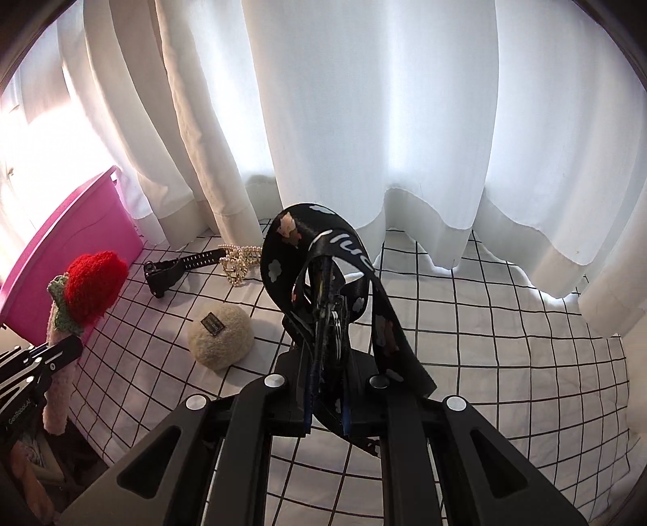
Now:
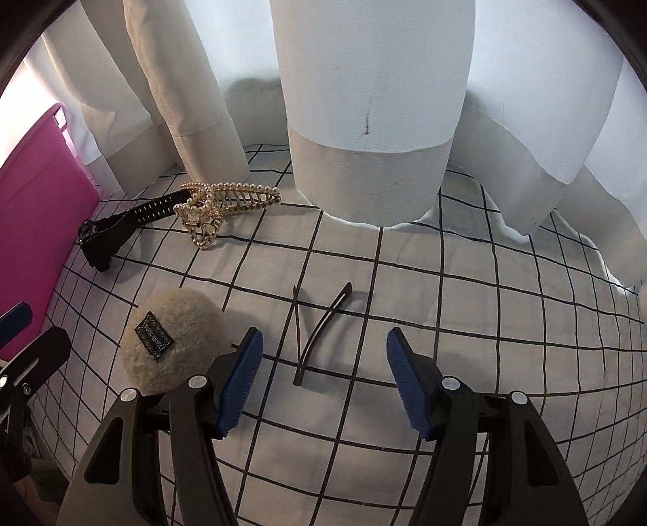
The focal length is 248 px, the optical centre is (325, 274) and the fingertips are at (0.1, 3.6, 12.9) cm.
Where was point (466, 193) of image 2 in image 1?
[403, 244]
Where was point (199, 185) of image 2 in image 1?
[233, 247]
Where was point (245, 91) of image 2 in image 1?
[258, 183]
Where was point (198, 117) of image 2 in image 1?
[233, 205]
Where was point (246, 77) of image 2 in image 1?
[258, 174]
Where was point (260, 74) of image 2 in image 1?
[267, 173]
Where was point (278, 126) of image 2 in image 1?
[279, 206]
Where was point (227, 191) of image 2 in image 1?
[251, 252]
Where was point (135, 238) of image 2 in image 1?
[183, 278]
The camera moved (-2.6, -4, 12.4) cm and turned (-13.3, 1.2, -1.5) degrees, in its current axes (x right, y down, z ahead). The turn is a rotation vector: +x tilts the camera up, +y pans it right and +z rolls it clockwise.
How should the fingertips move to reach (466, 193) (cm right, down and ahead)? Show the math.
In image 1: (403, 244)
Lens distortion: too large to triangulate
Depth ≈ 19.3 cm
Right of the camera ≈ 13.1 cm
Down from the camera ≈ -7.5 cm
Offset = (right, down, depth) − fingertips = (13.1, -7.5, 19.3) − (0.1, 3.6, 12.9) = (13.0, -11.1, 6.4) cm
Would closing now pinch that exact spot? no
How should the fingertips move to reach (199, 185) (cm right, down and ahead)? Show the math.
In image 1: (233, 247)
Lens distortion: too large to triangulate
Depth ≈ 18.2 cm
Right of the camera ≈ -10.7 cm
Down from the camera ≈ -7.6 cm
Offset = (right, down, depth) − fingertips = (-10.7, -7.6, 18.2) − (0.1, 3.6, 12.9) = (-10.8, -11.2, 5.3) cm
Would closing now pinch that exact spot? no
